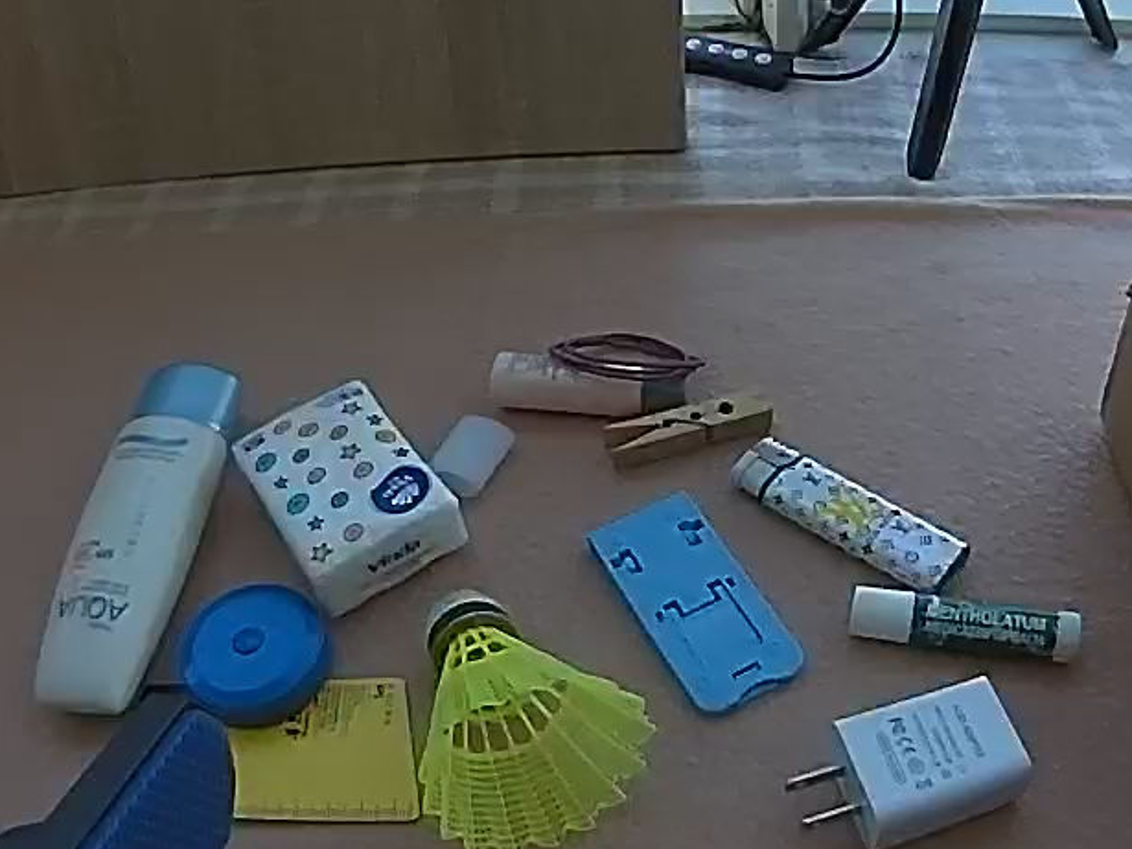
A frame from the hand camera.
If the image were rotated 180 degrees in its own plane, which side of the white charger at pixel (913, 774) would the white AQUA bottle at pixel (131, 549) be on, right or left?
Right

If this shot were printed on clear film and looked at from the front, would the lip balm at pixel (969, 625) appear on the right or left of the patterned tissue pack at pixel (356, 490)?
Right

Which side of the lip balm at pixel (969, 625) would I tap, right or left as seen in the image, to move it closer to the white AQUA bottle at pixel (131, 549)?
Right

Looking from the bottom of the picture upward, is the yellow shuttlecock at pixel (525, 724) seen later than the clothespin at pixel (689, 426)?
No

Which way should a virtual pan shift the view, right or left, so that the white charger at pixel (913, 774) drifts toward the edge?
Left

